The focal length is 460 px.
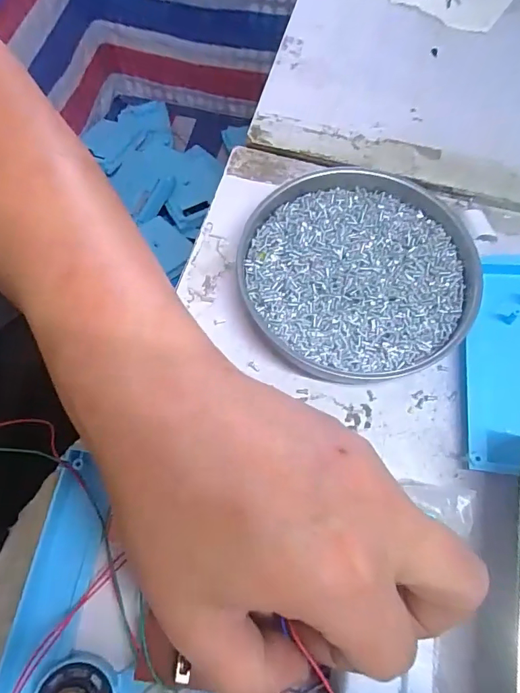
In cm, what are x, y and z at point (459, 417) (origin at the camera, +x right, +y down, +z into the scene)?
(11.2, 4.0, 26.0)

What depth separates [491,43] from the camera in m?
0.37

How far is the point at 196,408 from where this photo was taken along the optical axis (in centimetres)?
14.5

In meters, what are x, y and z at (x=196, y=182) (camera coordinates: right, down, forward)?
(-0.136, -0.352, 0.999)

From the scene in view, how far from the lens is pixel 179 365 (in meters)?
0.15

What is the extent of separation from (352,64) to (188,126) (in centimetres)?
93.1

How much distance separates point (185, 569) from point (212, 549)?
0.037 feet

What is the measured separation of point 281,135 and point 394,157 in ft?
0.26

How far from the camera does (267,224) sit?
0.945 ft

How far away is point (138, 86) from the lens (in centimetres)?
118.4

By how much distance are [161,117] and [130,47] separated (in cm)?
15.7

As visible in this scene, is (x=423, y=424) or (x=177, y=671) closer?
(x=177, y=671)

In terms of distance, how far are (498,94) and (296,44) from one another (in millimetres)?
157

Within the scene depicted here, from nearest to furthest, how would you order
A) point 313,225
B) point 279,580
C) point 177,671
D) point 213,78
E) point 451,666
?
1. point 279,580
2. point 177,671
3. point 451,666
4. point 313,225
5. point 213,78

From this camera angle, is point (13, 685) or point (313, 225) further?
point (313, 225)

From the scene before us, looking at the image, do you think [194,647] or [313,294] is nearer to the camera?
[194,647]

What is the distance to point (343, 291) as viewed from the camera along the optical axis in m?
0.28

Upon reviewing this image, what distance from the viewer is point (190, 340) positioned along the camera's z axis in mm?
164

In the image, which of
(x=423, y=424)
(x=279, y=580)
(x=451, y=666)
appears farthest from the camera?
(x=423, y=424)

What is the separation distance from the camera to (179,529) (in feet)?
0.43

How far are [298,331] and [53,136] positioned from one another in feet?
0.52

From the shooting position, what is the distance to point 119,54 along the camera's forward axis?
1101mm

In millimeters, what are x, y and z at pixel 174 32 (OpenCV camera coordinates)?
(-188, -693, 1023)
